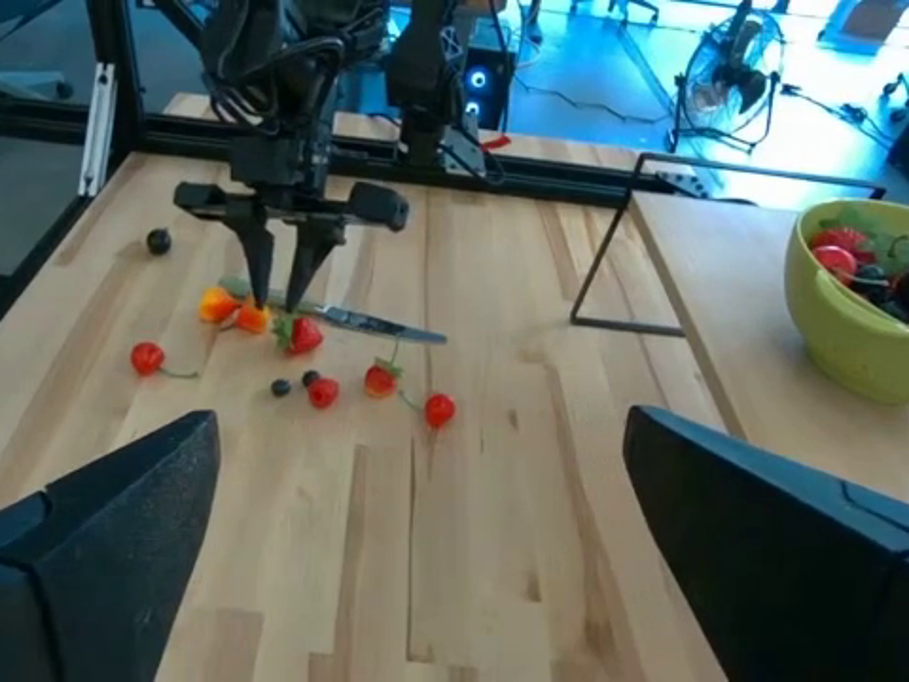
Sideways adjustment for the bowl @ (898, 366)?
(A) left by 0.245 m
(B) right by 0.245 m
B
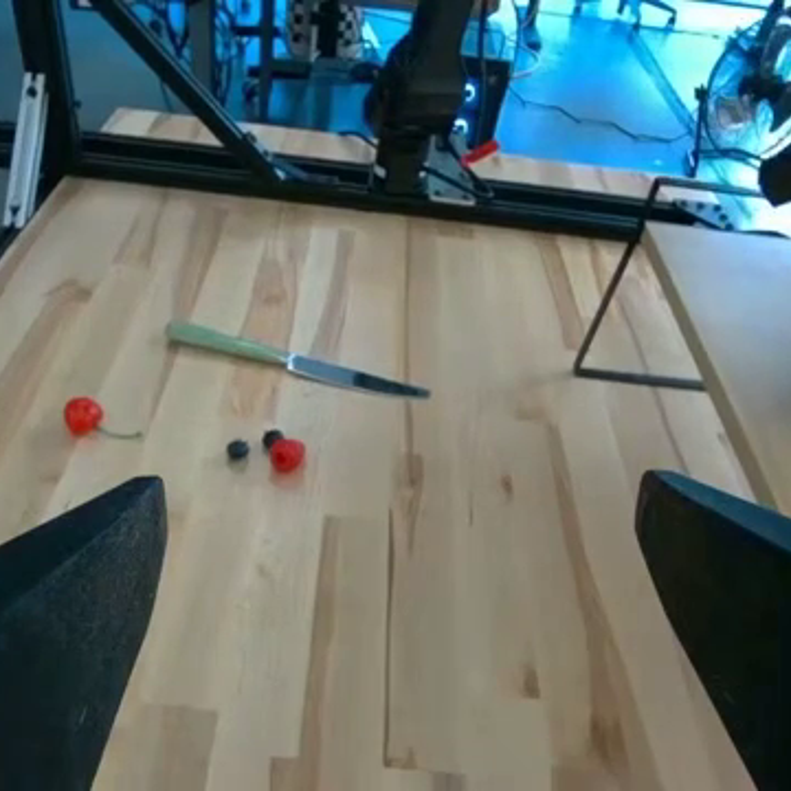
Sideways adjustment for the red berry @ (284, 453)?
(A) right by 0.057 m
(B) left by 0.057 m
B
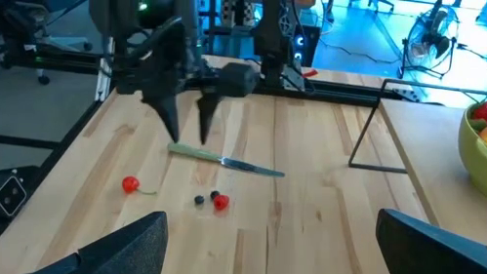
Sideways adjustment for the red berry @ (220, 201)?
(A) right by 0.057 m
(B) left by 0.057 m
B
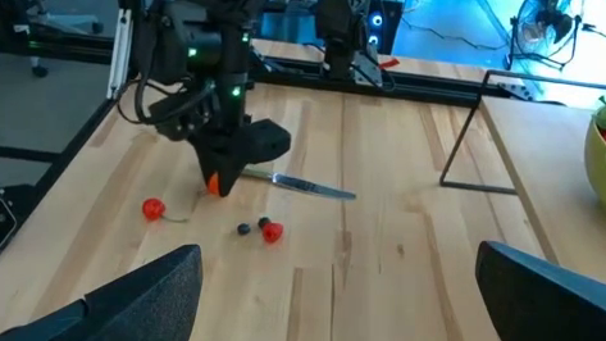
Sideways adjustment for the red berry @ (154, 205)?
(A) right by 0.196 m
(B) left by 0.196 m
B
